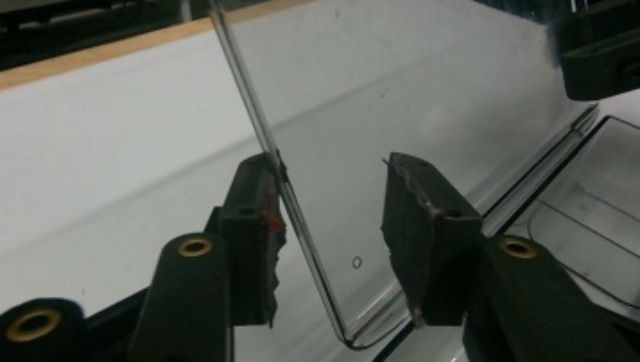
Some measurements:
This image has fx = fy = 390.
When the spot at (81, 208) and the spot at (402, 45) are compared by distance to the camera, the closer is the spot at (402, 45).
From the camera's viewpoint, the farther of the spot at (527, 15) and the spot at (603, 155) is the spot at (603, 155).
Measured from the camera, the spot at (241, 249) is 8 cm away.
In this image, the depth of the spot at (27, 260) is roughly 16 cm.
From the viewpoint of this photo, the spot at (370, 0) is 12 cm away.
